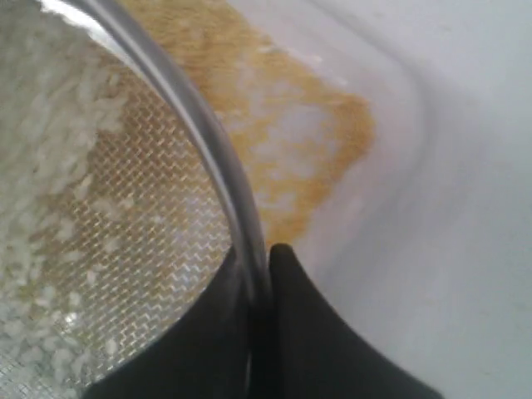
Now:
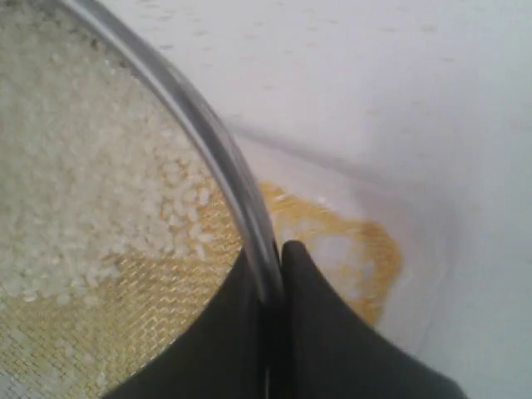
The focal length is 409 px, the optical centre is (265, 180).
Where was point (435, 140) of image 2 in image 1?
[439, 12]
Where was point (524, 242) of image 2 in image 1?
[514, 134]
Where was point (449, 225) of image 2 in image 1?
[438, 112]
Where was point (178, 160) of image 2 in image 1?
out of view
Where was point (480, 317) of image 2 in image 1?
[454, 211]
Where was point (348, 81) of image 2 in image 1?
out of view
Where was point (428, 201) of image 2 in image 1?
[420, 83]
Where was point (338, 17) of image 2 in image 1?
out of view
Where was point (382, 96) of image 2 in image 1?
out of view
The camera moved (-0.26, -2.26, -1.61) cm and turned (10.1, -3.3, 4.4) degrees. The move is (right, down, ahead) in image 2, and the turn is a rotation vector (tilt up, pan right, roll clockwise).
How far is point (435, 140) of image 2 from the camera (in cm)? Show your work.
Same point in image 1: (439, 12)
Lens distortion: small
Without the rotation = (439, 12) rotated by (-10.1, 3.3, -4.4) degrees = (446, 75)
Shift in y = 75 - 140 = -65 px
Pixels from centre = 75 - 180 = -105 px
Depth = (focal length × move down - pixels from centre × move ahead) / shift = (409 × (-2.26) - (-105) × (-1.61)) / (-65) = (-924.34 - 169.05) / (-65) = -1093.39 / (-65) = 16.8 cm
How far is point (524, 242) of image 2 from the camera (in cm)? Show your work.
Same point in image 1: (514, 134)
Lens distortion: small
Without the rotation = (514, 134) rotated by (-10.1, 3.3, -4.4) degrees = (544, 185)
Shift in y = 185 - 242 = -57 px
Pixels from centre = 185 - 180 = 5 px
Depth = (focal length × move down - pixels from centre × move ahead) / shift = (409 × (-2.26) - 5 × (-1.61)) / (-57) = (-924.34 - (-8.05)) / (-57) = -916.29 / (-57) = 16.1 cm
